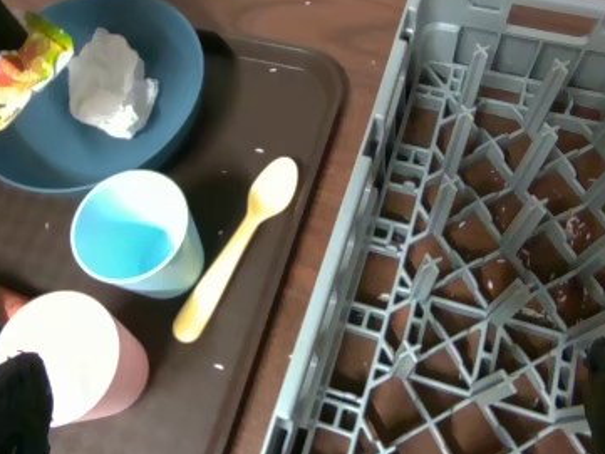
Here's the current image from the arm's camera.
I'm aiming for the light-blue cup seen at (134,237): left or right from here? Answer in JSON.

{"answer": "left"}

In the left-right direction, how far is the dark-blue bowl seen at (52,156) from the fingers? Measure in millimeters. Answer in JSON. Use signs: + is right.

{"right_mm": -222}

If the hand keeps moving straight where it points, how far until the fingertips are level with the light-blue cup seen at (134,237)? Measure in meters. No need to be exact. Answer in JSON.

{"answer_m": 0.27}

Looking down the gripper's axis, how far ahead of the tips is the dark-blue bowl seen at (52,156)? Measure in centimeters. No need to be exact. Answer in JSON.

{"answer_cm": 37}

